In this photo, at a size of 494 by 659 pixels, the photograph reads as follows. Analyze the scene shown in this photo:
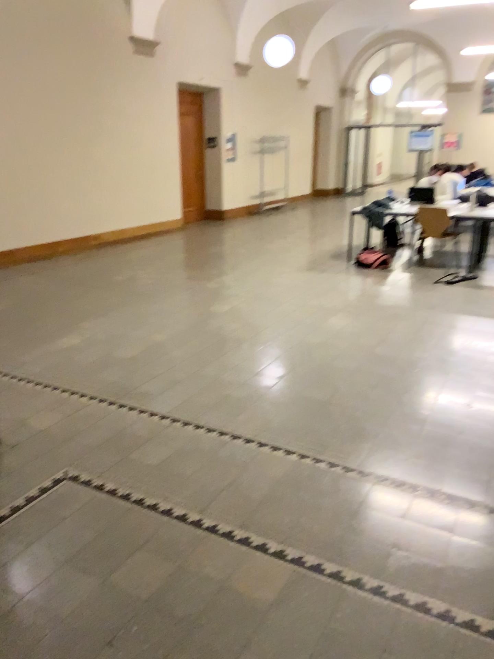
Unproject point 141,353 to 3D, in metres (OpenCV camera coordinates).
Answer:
(-0.84, 0.24, 4.38)

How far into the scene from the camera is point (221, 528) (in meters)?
2.35

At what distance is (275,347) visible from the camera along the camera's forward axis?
4508 millimetres

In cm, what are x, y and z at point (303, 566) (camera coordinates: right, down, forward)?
(23, 96, 214)

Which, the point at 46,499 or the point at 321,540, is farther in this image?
the point at 46,499

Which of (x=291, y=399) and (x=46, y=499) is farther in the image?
(x=291, y=399)

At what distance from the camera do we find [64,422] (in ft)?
10.8

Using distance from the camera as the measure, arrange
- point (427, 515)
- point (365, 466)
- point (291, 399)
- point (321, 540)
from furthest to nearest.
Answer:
1. point (291, 399)
2. point (365, 466)
3. point (427, 515)
4. point (321, 540)

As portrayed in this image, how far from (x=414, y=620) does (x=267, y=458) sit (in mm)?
1154

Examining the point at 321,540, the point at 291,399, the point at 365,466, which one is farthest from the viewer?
the point at 291,399

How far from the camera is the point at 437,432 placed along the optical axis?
3.17 meters

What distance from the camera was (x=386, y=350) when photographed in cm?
448

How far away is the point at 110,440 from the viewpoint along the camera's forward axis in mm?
3068

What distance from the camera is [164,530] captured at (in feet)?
7.68

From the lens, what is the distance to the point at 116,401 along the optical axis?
3.54m

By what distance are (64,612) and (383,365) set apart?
2890mm

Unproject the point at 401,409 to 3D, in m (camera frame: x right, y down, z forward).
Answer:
(0.99, 0.55, 3.46)

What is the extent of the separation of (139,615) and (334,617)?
68cm

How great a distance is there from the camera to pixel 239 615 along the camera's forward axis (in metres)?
1.92

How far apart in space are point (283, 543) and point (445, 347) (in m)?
2.79

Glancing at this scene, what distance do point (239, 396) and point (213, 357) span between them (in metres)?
0.72

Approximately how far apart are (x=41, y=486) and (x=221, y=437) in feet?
3.22
